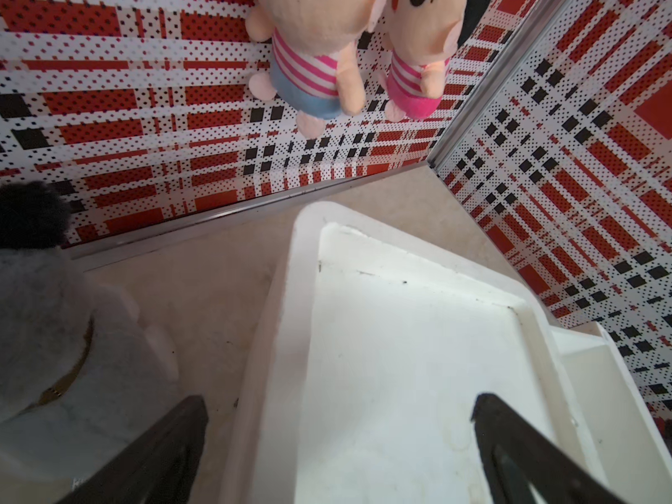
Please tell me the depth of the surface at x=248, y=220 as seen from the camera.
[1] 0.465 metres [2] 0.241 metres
[1]
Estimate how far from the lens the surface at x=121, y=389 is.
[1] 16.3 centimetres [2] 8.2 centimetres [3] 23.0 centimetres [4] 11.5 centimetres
[3]
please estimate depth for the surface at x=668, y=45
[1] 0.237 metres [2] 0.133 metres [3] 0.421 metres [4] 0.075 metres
[3]
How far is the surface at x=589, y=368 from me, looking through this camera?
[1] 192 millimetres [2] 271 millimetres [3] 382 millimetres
[2]
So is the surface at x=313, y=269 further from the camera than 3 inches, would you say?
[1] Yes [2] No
[1]
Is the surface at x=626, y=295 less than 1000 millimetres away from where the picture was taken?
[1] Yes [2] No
[1]
